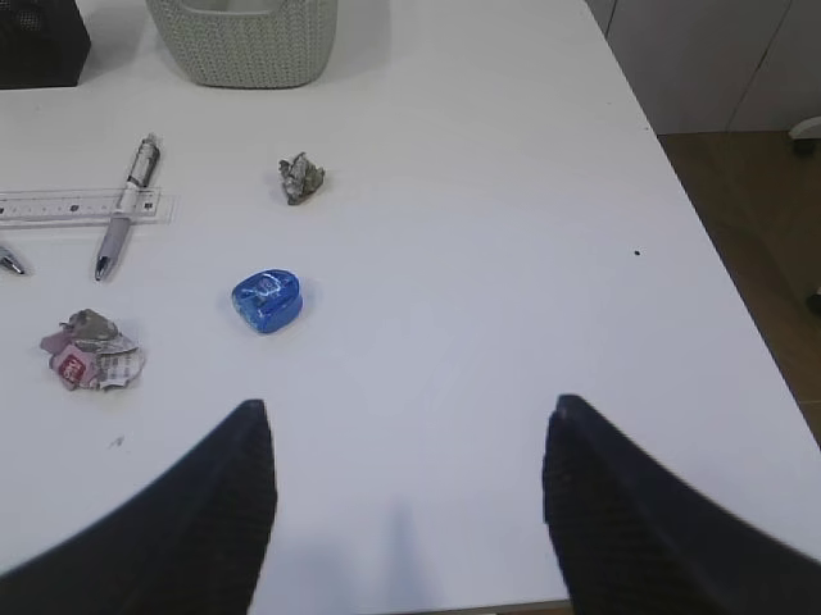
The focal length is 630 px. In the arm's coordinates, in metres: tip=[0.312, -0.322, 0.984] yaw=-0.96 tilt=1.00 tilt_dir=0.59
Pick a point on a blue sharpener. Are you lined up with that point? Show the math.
Blue sharpener: at (266, 300)
Where the gripper would land if lowered straight down: (389, 581)
Gap right in the picture ≈ -0.076 m
Gap up in the picture ≈ 0.158 m
Picture right, in the arm's axes = (cos(yaw), sin(yaw)) = (cos(-0.96), sin(-0.96)) = (0.574, -0.819)
Picture up, in the arm's axes = (-sin(yaw), cos(yaw)) = (0.819, 0.574)
Move = gap right × picture right + gap up × picture up = -0.076 × (0.574, -0.819) + 0.158 × (0.819, 0.574) = (0.086, 0.153) m
New position = tip + move = (0.312, -0.322) + (0.086, 0.153) = (0.398, -0.169) m
Distance to move = √(0.086² + 0.153²) = 0.176 m
Lined up (within 0.02 m)? 0.176 ≥ 0.02, so no
